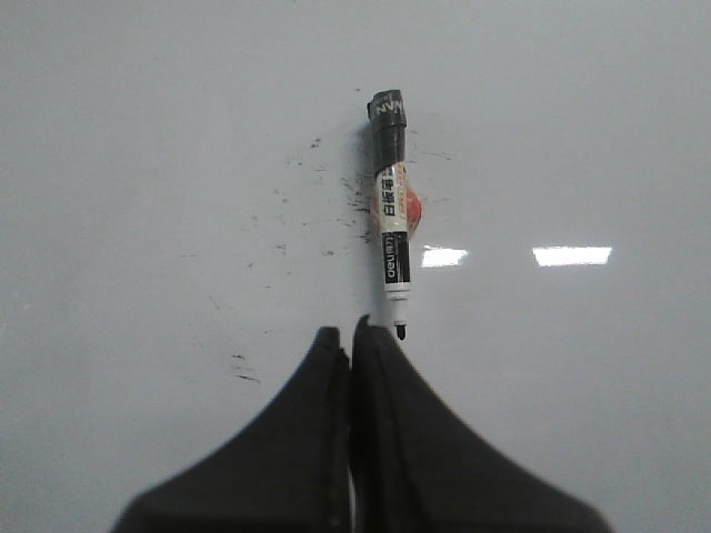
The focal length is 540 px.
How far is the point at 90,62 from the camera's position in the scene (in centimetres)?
34.3

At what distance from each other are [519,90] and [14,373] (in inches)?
13.75

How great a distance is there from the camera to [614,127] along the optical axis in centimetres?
32.4

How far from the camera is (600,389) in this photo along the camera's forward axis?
1.025 ft

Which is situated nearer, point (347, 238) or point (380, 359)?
point (380, 359)

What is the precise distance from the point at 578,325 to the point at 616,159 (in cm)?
10.0

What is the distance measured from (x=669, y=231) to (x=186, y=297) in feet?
0.939

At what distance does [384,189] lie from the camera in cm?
30.2

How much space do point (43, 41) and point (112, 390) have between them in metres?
0.221

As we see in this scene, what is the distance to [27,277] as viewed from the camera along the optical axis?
335mm

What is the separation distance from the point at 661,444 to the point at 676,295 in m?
0.084

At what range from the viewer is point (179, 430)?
1.073ft

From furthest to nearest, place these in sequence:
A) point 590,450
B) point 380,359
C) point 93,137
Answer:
1. point 93,137
2. point 590,450
3. point 380,359

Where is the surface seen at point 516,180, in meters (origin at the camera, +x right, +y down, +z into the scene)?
(0.095, -0.037, 0.325)

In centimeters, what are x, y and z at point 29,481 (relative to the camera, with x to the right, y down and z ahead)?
(-19.8, 14.5, 33.1)

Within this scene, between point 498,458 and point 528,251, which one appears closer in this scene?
point 498,458

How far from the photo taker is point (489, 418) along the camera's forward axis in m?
0.315

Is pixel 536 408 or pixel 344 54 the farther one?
pixel 344 54

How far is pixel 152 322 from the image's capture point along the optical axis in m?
0.329

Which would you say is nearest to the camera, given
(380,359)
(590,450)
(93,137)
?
(380,359)

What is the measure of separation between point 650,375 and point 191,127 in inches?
12.07

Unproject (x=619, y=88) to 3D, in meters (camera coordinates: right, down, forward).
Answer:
(0.156, -0.091, 0.326)

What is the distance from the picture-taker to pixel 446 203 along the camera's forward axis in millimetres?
326
